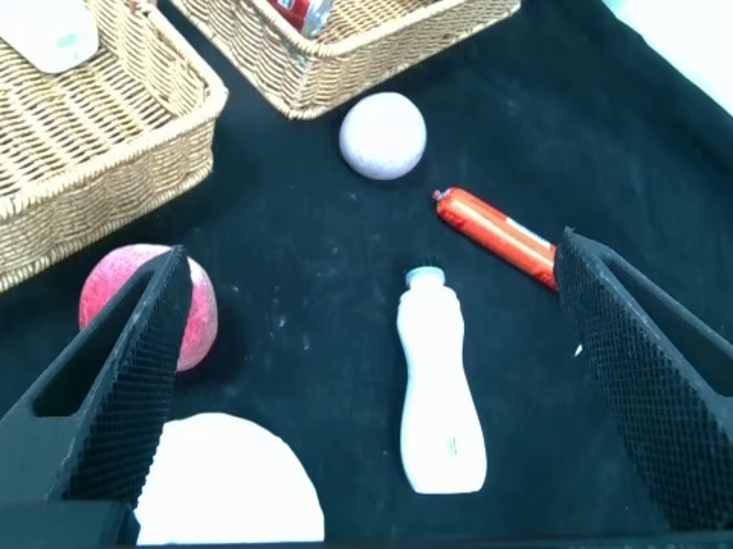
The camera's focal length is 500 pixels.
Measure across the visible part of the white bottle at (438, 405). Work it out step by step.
Physical span ≈ 13.8 cm
Opposite edges: (426, 267), (447, 493)
Span in pixels = √((447 - 426)² + (493 - 267)²) = 227 px
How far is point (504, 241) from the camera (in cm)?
37.2
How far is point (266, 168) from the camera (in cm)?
36.1
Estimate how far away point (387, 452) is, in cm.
28.9
